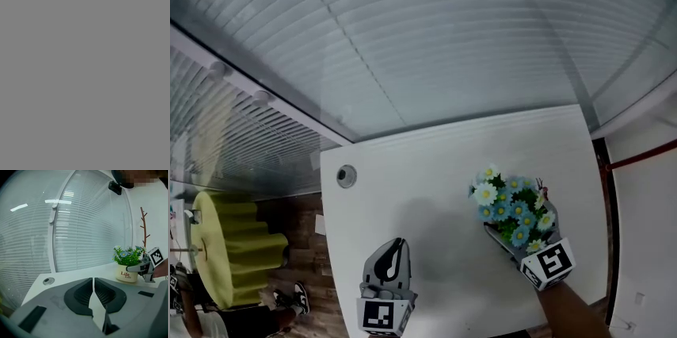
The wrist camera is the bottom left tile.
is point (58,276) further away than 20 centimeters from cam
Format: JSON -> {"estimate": true}
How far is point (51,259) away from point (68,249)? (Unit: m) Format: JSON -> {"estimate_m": 0.131}
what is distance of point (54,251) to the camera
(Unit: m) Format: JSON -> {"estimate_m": 0.301}
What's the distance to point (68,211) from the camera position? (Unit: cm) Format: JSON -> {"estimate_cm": 26.9}
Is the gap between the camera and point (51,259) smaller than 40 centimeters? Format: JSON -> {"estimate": true}
